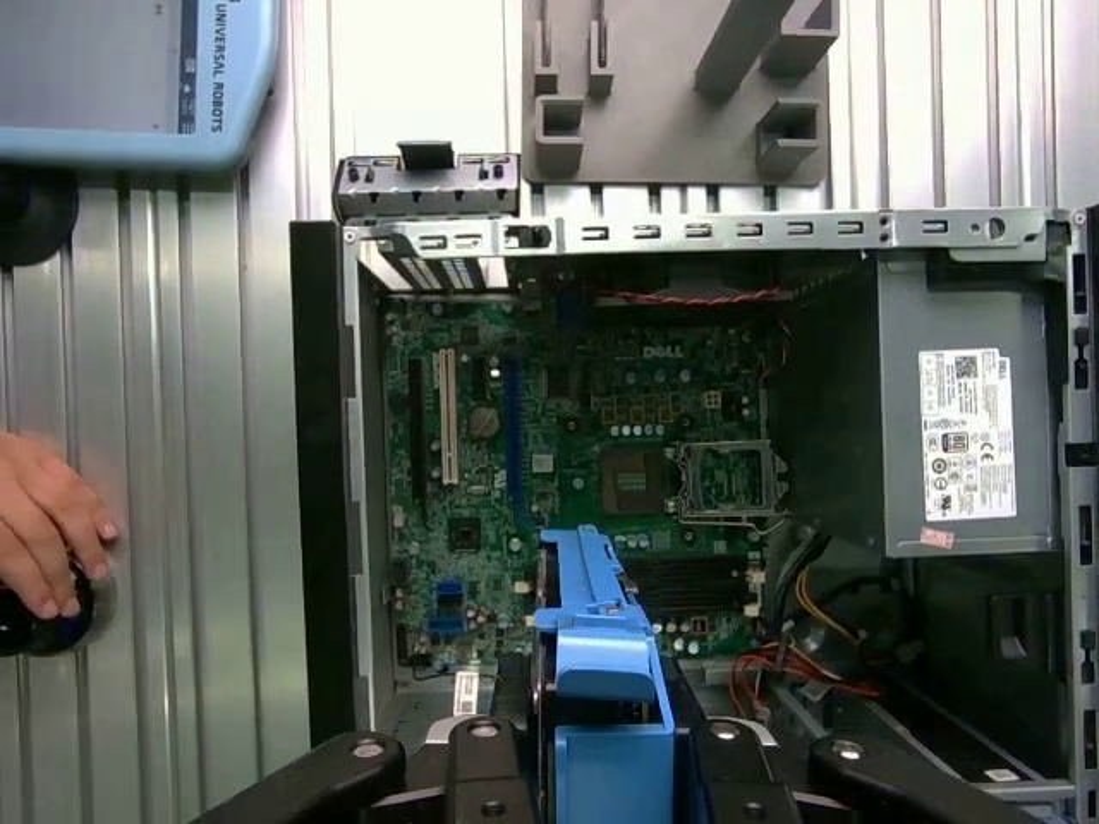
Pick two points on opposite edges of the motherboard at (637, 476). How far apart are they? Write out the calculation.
Real size ~ 24.7 cm
Edge pixels: (389, 484), (774, 473)
Size in the image = sqrt((774 - 389)**2 + (484 - 473)**2) = 385 px
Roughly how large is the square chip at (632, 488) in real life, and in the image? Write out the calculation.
Real size ~ 4.2 cm
Edge pixels: (632, 448), (632, 514)
Size in the image = 514 - 448 = 66 px
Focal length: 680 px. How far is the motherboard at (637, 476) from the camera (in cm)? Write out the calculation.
Depth = focal length * real size / size in the image = 680 * 24.7 / 385 = 43.6 cm
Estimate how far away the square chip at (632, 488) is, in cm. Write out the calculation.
Depth = focal length * real size / size in the image = 680 * 4.2 / 66 = 43.3 cm
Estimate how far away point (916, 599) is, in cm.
45.6
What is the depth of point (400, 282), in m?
0.417
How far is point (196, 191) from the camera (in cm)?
45.3
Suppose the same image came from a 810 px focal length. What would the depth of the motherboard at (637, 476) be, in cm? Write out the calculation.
Depth = focal length * real size / size in the image = 810 * 24.7 / 385 = 52.0 cm
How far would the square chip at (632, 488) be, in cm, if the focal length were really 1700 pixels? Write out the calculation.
Depth = focal length * real size / size in the image = 1700 * 4.2 / 66 = 108.2 cm
